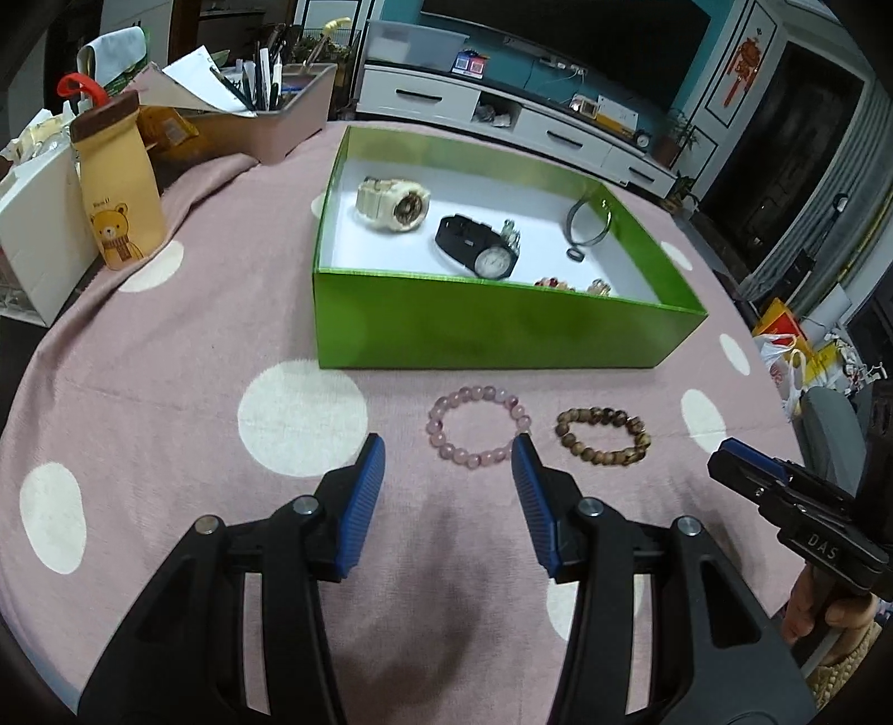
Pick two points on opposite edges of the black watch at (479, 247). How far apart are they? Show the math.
Real size ≈ 6.4 cm
Edge pixels: (437, 243), (519, 252)
Apparent size = √((519 − 437)² + (252 − 243)²) = 82 px
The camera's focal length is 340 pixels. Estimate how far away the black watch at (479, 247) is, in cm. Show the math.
Depth = focal length × real size / apparent size = 340 × 6.4 / 82 = 26.5 cm
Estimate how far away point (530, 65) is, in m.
1.440
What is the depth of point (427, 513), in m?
0.157
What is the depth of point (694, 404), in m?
0.258
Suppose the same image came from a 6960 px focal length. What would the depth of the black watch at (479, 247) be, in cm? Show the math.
Depth = focal length × real size / apparent size = 6960 × 6.4 / 82 = 543.2 cm
